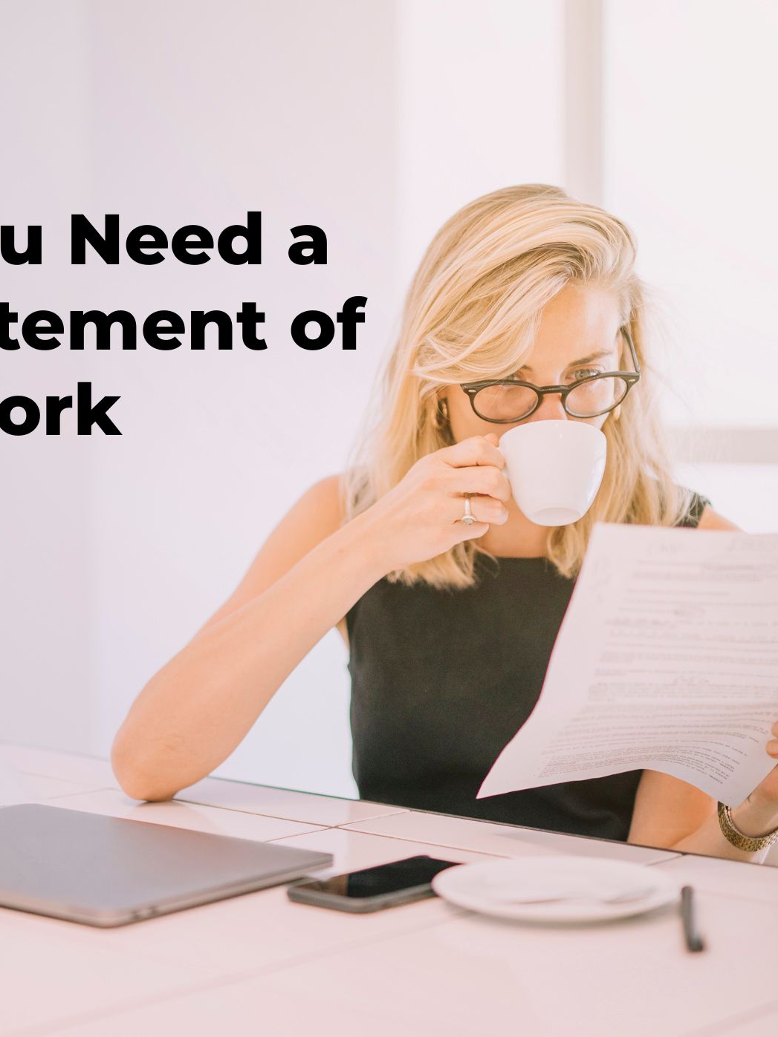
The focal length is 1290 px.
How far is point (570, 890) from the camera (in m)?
0.80
